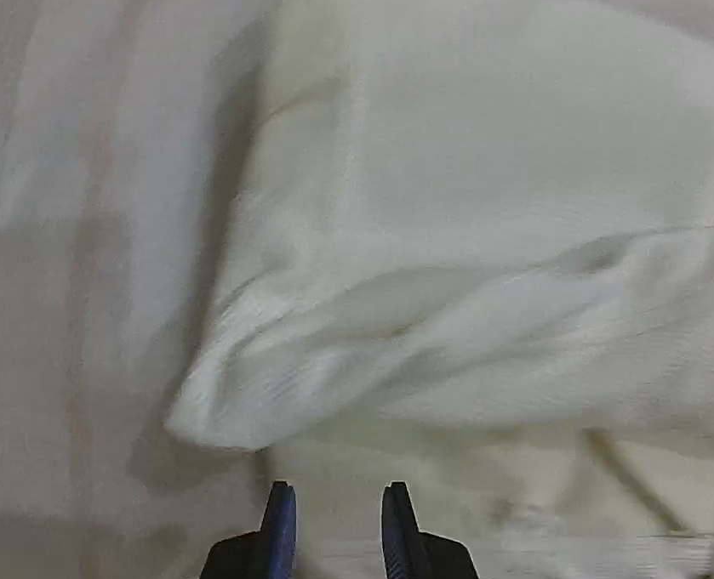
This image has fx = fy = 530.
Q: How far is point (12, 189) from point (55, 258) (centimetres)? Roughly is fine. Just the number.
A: 4
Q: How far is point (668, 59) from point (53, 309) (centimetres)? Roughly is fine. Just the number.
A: 31
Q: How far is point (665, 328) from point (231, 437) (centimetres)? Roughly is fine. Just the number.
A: 16
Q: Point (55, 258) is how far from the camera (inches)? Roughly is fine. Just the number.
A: 7
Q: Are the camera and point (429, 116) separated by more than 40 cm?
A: no
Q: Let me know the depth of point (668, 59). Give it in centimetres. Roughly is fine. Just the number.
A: 21
